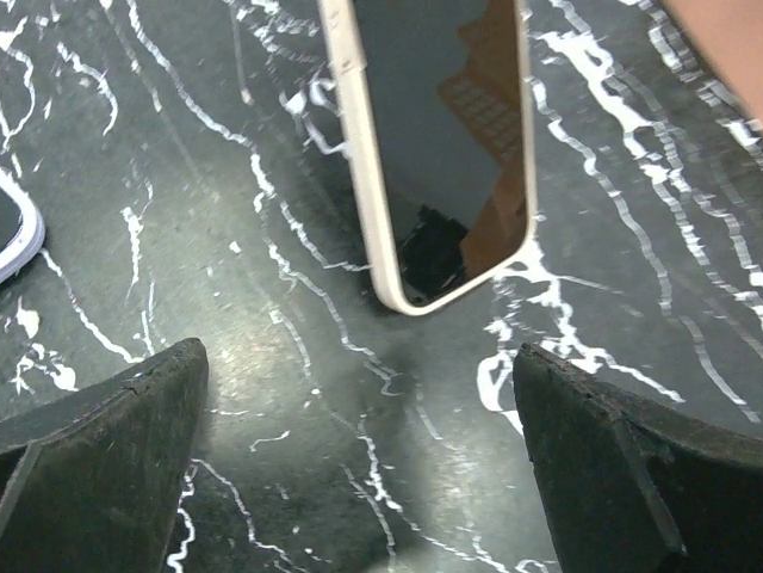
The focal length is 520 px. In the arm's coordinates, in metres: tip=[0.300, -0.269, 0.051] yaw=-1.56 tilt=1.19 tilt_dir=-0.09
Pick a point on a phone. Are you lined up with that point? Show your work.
Phone: at (427, 56)
Spot straight below the gripper: (335, 371)
Offset right in the picture ~ 0.013 m
Offset up in the picture ~ 0.080 m
Picture right, in the arm's axes = (cos(yaw), sin(yaw)) = (cos(-1.56), sin(-1.56)) = (0.011, -1.000)
Picture up, in the arm's axes = (-sin(yaw), cos(yaw)) = (1.000, 0.011)
Move = offset right * picture right + offset up * picture up = 0.013 * (0.011, -1.000) + 0.080 * (1.000, 0.011) = (0.080, -0.012) m
New position = tip + move = (0.300, -0.269) + (0.080, -0.012) = (0.380, -0.281) m
Length of the move = sqrt(0.080**2 + (-0.012)**2) = 0.081 m
Lined up (within 0.02 m)? 0.081 >= 0.02, so no
